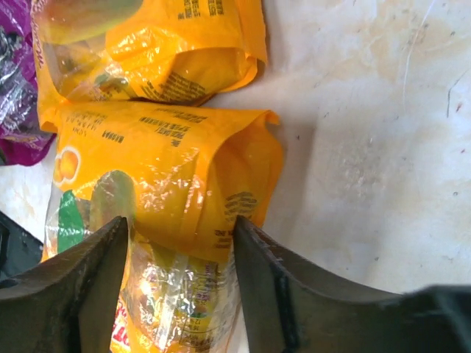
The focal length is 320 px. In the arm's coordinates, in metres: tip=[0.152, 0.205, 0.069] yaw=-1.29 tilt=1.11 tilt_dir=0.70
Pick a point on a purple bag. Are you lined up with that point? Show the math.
Purple bag: pixel (3, 76)
Going straight down, the gripper lands at: (180, 222)
Error right in the image ≈ -0.212 m
Error up in the image ≈ 0.125 m
Image right, in the arm's axes = (cos(yaw), sin(yaw)) = (cos(-1.29), sin(-1.29)) = (0.277, -0.961)
Image up, in the arm's axes = (-sin(yaw), cos(yaw)) = (0.961, 0.277)
Move = error right · image right + error up · image up = -0.212 · (0.277, -0.961) + 0.125 · (0.961, 0.277) = (0.061, 0.238) m
Target = tip + move = (0.152, 0.205) + (0.061, 0.238) = (0.213, 0.443) m
Length of the move = √(0.061² + 0.238²) = 0.246 m
Lined up (within 0.02 m)? 0.246 ≥ 0.02, so no
